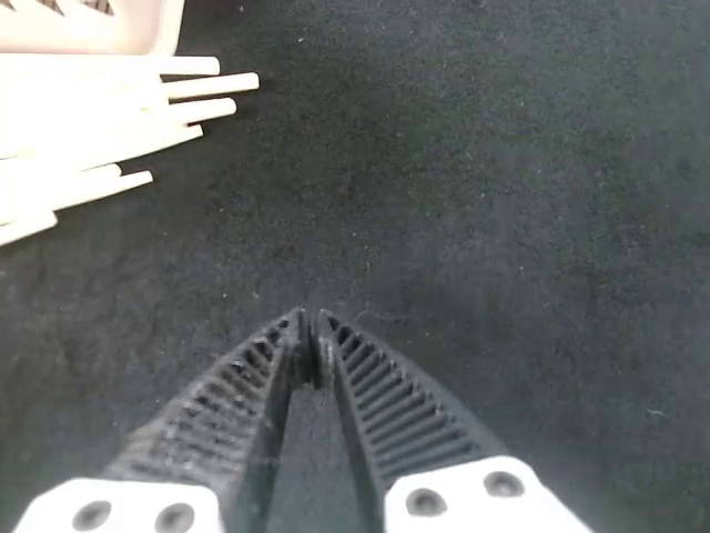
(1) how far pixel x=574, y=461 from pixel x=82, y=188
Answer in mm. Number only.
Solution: 193
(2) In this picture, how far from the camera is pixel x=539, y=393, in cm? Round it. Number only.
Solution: 17
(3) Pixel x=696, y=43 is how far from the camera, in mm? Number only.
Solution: 215
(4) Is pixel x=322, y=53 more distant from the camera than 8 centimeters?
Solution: yes
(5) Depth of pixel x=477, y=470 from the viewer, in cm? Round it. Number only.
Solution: 8
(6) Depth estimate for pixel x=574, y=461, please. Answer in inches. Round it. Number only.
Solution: 7
